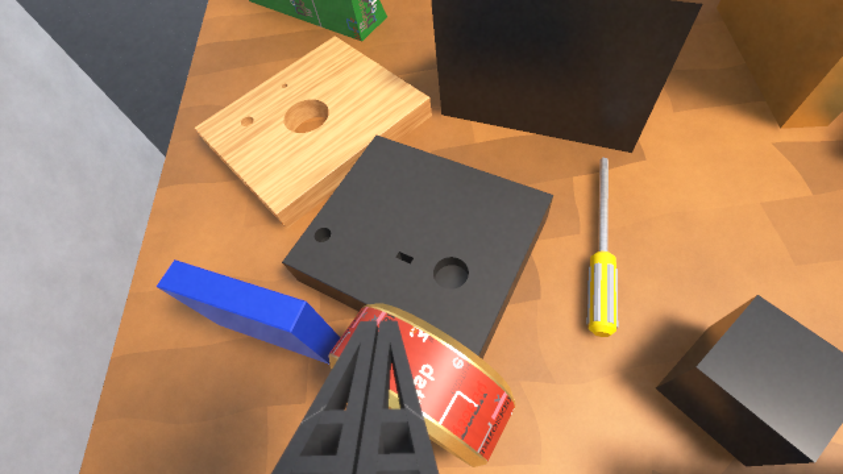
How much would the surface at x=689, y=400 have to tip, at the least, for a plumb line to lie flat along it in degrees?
0 degrees.
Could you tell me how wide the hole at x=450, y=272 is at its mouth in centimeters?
2.0 centimetres.
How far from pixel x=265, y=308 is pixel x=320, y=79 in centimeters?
22.1 centimetres.
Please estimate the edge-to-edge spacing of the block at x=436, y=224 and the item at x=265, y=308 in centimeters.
2.0 centimetres.
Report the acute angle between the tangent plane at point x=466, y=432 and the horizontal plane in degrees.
48 degrees.
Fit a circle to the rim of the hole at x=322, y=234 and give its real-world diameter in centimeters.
1.1 centimetres.
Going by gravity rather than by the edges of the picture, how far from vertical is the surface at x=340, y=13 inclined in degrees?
0 degrees.
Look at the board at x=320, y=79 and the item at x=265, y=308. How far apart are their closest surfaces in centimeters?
6.1 centimetres.
